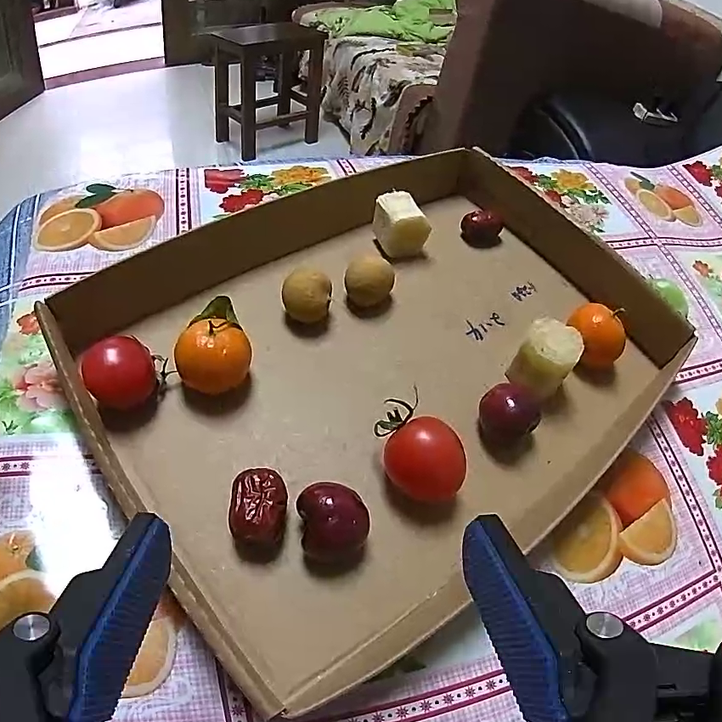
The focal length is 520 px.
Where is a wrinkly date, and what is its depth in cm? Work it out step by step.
Position in the image: (259, 492)
Endpoints: (252, 547), (263, 468)
Span in pixels = sqrt((263 - 252)^2 + (547 - 468)^2) = 80 px
True span: about 3.0 cm
Distance = focal length * true span / span in pixels = 520 * 3.0 / 80 = 19.5 cm
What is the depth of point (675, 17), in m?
0.986
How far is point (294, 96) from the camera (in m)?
1.965
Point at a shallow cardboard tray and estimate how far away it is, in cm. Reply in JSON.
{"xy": [297, 638], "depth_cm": 18.0}
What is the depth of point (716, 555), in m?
0.205
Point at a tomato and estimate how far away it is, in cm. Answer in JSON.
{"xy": [118, 369], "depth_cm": 21.1}
